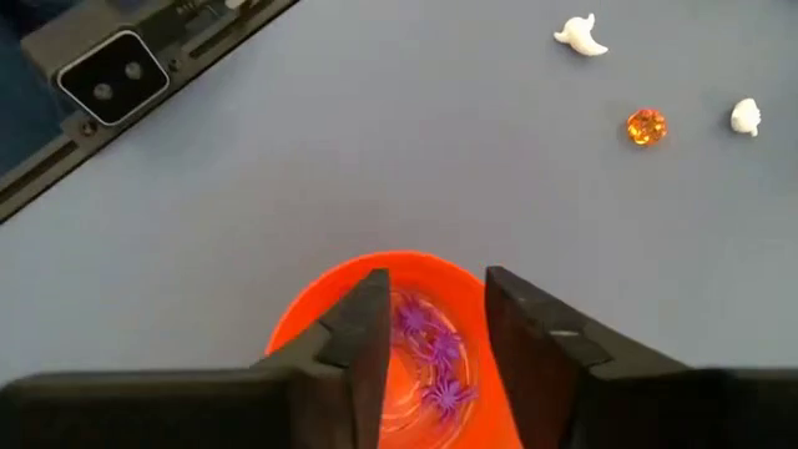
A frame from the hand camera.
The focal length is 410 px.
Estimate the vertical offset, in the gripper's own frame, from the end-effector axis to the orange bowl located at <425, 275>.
For the arm to point straight at the orange bowl located at <425, 275>, its up/down shift in the tool frame is 37 mm down.
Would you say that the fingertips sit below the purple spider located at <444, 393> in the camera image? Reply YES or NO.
NO.
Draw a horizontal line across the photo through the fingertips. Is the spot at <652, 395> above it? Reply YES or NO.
NO.
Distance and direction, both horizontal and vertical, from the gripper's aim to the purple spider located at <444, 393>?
Shift it 15 mm to the right and 100 mm down.
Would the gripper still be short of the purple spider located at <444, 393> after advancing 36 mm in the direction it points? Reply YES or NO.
YES.
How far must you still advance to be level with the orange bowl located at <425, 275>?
Around 82 mm to go.
